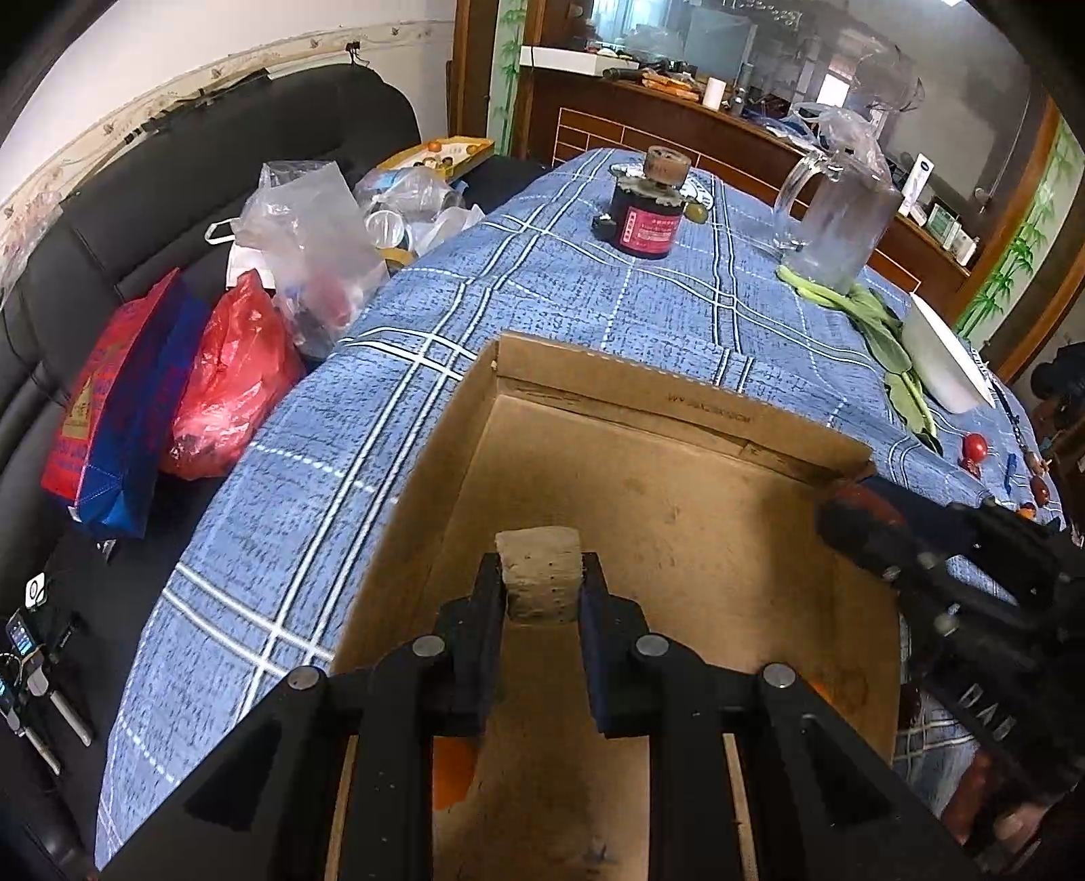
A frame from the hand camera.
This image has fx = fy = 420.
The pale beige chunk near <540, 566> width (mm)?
Approx. 20 millimetres
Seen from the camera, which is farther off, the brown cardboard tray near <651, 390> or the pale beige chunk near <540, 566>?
The brown cardboard tray
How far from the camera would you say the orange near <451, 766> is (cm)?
Approx. 9.7 centimetres
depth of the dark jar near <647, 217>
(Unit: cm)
Approx. 26.6 centimetres
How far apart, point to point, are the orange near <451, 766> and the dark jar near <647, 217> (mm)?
Approx. 336 millimetres
